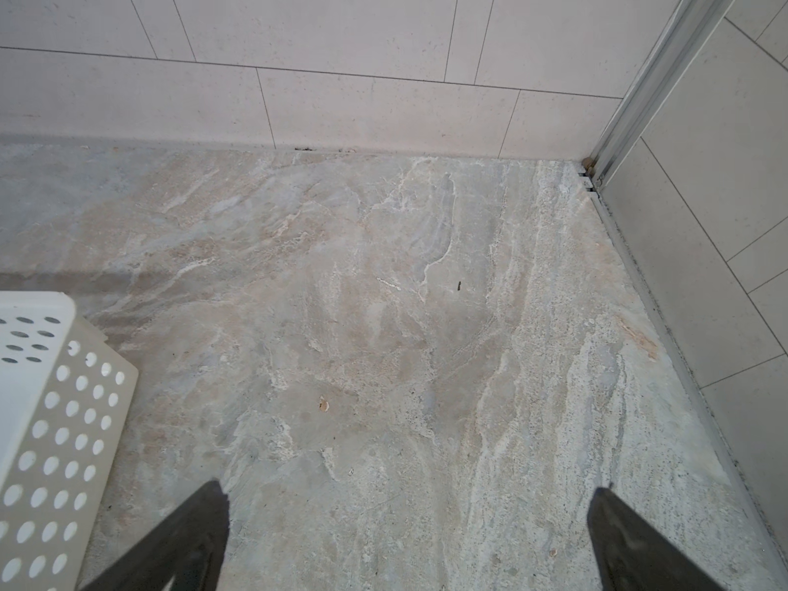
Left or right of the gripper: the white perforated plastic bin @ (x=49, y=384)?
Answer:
left
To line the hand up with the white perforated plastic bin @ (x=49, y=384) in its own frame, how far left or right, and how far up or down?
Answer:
left by 0.213 meters, down by 0.030 meters
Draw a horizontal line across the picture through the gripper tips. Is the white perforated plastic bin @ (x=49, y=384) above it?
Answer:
yes
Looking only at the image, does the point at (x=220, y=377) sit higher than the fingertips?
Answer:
yes
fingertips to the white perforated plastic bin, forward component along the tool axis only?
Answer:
~0.081 meters
